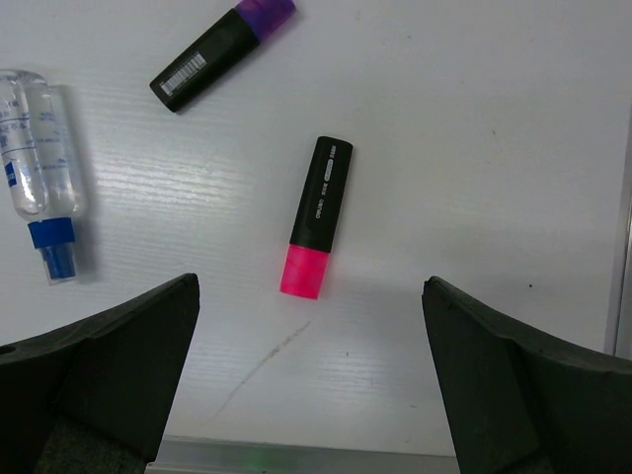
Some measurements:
> Depth estimate for the pink-black marker @ (323,193), please. Give it in inches. Leave out the unit.
9.7
> Depth estimate for the dark purple marker @ (253,20), please. Give it in inches. Leave out the unit.
9.5
> Any idea how wide the pink-black marker @ (323,193) is in inches? Leave out the unit.
1.0
> Give the 3D distance separating the dark purple marker @ (253,20) and the pink-black marker @ (323,193). Give it in inches. Leave out the unit.
4.6
> I'd like the real length of the pink-black marker @ (323,193), please. Give it in inches. Leave out the unit.
4.1
